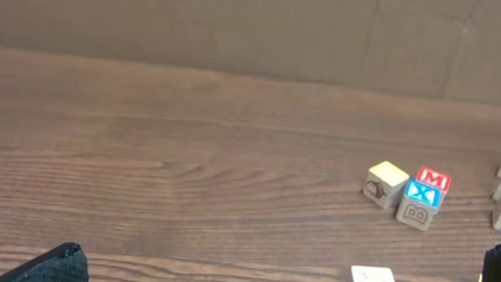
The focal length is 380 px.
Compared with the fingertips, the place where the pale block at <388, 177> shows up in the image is higher.
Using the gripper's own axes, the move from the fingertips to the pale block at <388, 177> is 10.3 centimeters right, 13.1 centimeters down and 23.9 centimeters forward.
